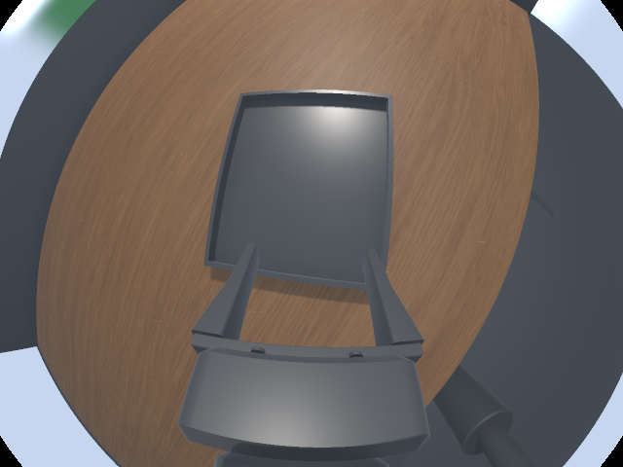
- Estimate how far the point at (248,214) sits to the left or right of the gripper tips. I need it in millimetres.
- Left by 73 mm.
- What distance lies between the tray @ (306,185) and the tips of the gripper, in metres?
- Approximately 0.129 m.
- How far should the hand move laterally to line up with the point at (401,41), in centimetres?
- Right by 13.6 cm.
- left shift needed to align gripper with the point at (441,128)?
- No.
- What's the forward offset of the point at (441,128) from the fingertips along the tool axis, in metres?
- Approximately 0.166 m.
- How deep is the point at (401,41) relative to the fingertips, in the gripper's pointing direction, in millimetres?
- Approximately 278 mm.
